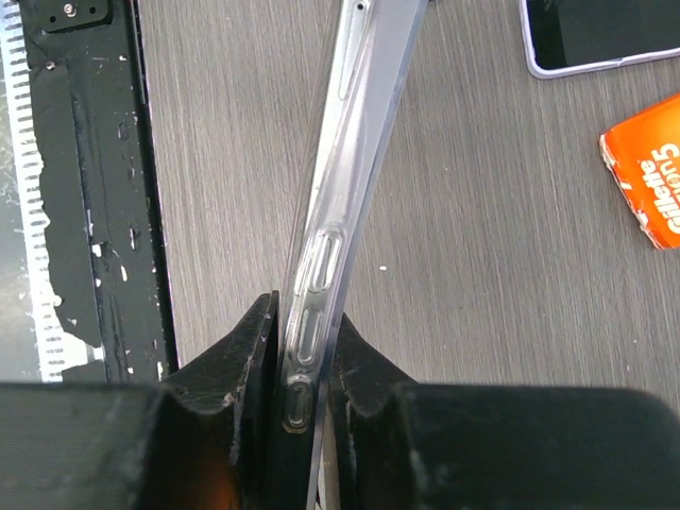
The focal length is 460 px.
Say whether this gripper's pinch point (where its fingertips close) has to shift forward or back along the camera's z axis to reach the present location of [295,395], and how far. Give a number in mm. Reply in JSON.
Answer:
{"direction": "back", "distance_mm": 57}

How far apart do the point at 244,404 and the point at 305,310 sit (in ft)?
0.084

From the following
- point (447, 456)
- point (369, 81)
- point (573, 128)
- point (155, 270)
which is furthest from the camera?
point (155, 270)

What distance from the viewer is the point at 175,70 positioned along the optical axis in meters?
0.401

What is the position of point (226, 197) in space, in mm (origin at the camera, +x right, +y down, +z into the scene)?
(-100, -51, 399)

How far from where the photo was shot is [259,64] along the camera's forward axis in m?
0.396

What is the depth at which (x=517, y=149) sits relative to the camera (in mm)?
382

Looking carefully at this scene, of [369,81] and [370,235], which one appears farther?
[370,235]

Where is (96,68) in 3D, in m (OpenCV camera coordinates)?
(-0.224, -0.171, 0.404)

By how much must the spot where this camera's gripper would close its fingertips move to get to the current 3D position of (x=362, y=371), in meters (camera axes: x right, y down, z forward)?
(0.018, 0.005, -0.061)

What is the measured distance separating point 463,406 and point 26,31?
53.0cm

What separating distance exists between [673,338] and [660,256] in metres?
0.065

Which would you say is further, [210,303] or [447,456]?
[210,303]

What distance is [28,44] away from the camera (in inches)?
16.04

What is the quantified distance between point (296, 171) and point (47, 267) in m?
0.251

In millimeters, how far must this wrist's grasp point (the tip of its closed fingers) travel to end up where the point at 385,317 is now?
250

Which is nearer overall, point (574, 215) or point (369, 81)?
point (369, 81)

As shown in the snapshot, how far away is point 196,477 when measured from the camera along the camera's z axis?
1.96 inches

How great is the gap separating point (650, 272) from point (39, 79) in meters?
0.554

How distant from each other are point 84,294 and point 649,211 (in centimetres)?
47.1

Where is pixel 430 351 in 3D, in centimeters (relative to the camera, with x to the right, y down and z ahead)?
(7.5, 8.0, 38.8)

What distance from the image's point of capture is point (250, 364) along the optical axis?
0.290ft

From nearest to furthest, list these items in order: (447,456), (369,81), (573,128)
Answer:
(447,456) → (369,81) → (573,128)

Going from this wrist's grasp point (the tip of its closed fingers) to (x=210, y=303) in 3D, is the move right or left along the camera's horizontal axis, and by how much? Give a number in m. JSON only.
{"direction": "left", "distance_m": 0.101}

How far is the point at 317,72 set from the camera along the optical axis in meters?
0.388

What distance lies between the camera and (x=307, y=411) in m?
0.092

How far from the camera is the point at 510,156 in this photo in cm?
38.2
